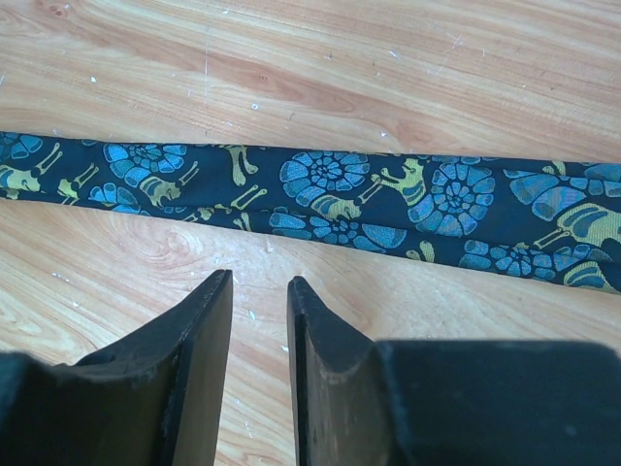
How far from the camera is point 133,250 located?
0.759 feet

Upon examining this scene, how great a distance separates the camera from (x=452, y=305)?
0.672 feet

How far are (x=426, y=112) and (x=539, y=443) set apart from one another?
0.197 metres

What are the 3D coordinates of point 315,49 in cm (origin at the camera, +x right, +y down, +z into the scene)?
(0.2, -9.6, 21.7)

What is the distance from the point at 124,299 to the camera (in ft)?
0.760

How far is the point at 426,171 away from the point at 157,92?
6.05 inches

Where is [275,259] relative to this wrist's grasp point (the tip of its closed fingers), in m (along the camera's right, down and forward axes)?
(0.000, -0.003, 0.070)

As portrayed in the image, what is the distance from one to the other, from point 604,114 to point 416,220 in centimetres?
9.5

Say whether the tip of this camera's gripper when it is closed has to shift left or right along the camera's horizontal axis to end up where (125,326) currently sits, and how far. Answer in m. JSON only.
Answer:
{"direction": "left", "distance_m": 0.088}

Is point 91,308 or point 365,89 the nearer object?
point 365,89

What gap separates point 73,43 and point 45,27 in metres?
0.024

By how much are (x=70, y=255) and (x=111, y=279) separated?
31mm

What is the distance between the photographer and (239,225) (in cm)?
21.6

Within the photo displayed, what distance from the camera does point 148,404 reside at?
55 millimetres

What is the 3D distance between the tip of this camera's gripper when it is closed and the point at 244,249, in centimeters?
7.5

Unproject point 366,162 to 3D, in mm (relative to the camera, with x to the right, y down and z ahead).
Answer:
(26, -34, 202)

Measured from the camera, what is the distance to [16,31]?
24.6 cm

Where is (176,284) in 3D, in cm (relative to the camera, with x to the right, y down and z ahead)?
(-7.5, 2.9, 22.7)

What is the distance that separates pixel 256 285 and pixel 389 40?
0.142 meters

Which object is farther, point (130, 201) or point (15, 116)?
point (15, 116)

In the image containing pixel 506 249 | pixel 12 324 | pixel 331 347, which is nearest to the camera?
pixel 331 347

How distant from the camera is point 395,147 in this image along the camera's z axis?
210mm

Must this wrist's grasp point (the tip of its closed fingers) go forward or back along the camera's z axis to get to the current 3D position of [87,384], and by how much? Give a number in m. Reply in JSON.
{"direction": "back", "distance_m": 0.108}

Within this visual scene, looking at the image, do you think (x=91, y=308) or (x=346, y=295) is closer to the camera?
(x=346, y=295)

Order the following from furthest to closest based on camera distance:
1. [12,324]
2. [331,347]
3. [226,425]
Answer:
[12,324] > [226,425] > [331,347]

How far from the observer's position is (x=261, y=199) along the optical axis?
0.692 ft

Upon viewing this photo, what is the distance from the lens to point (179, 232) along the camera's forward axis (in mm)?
227
